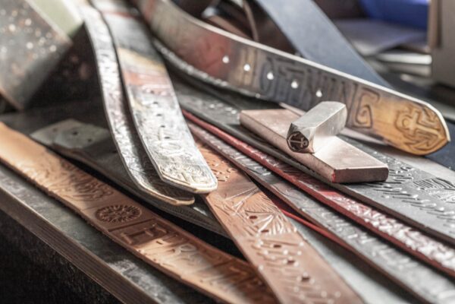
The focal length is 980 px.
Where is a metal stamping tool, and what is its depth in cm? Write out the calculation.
Position in the image: (317, 127)
Opposite edges: (289, 147), (345, 106)
Span in the image = √((345 - 289)² + (147 - 106)²) = 69 px
True span ≈ 5.3 cm
Distance from the camera = focal length × true span / span in the image = 980 × 5.3 / 69 = 75.3 cm
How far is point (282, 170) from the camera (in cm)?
74.7
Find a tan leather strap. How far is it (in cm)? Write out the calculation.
Position in the image: (271, 239)
Opposite edges: (196, 140), (351, 303)
Span in the image = √((351 - 196)² + (303 - 140)²) = 225 px
True span ≈ 15.2 cm
Distance from the camera = focal length × true span / span in the image = 980 × 15.2 / 225 = 66.2 cm
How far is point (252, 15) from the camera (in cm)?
99.8
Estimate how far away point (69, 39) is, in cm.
99.3
